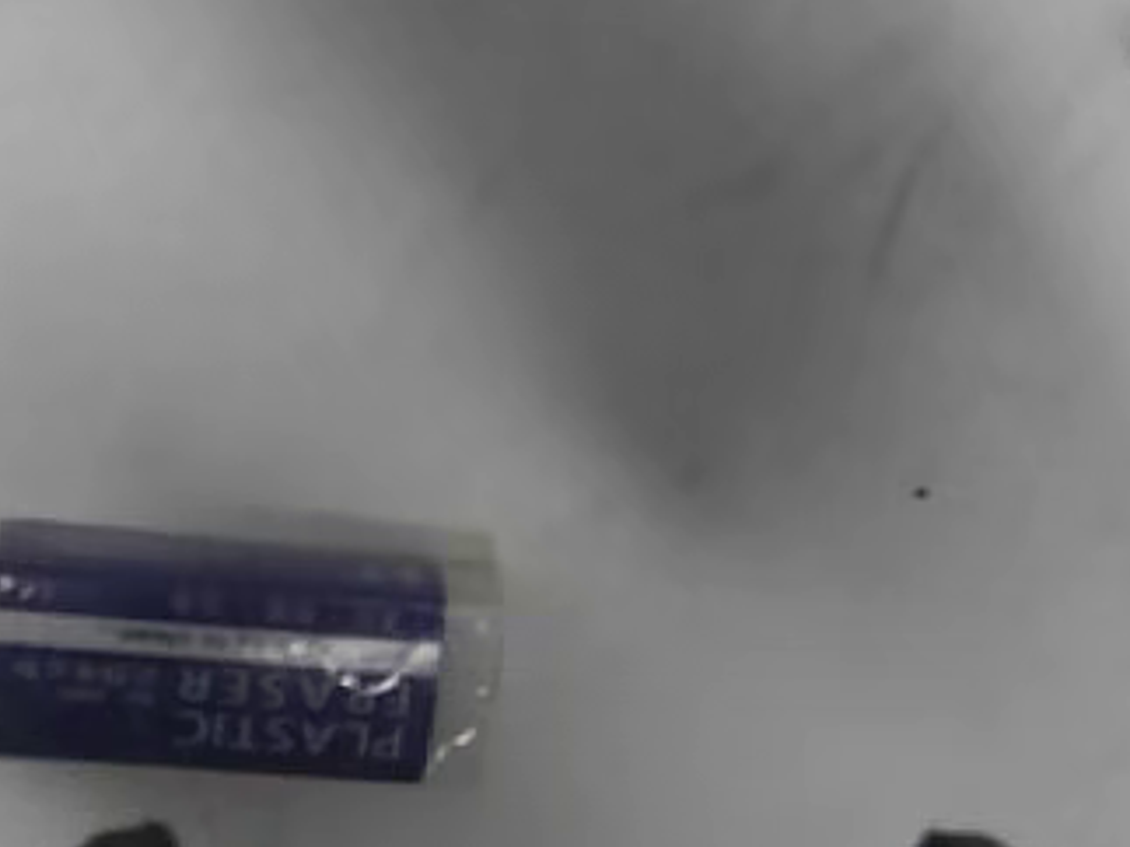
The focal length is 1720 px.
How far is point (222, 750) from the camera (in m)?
0.17
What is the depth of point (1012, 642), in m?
0.19
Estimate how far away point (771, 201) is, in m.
0.17
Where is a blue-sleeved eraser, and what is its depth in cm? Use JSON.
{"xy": [218, 652], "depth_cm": 16.2}
